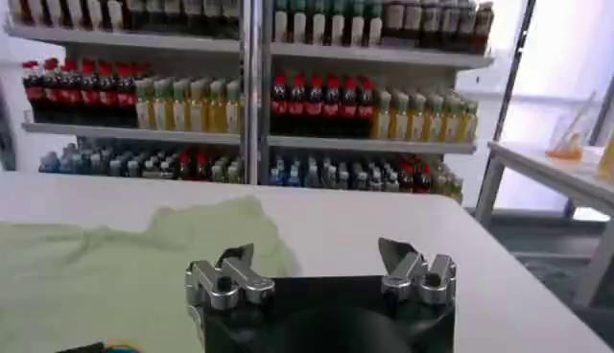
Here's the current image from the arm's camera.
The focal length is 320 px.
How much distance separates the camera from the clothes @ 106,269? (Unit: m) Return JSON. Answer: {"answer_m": 0.37}
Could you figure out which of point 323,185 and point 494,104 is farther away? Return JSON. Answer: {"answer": "point 494,104"}
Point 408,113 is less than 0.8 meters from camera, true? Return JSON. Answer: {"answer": false}
